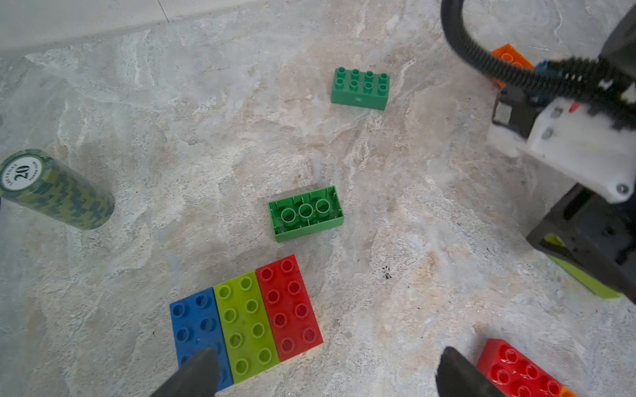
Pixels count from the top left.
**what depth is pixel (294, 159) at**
That's 28.0 centimetres.

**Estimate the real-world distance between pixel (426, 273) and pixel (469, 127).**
approx 16.6 centimetres

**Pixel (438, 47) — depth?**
Depth: 34.4 centimetres.

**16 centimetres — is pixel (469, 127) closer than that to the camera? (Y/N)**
N

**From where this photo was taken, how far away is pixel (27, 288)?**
23.3 centimetres or so.

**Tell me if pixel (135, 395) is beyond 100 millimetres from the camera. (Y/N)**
Y

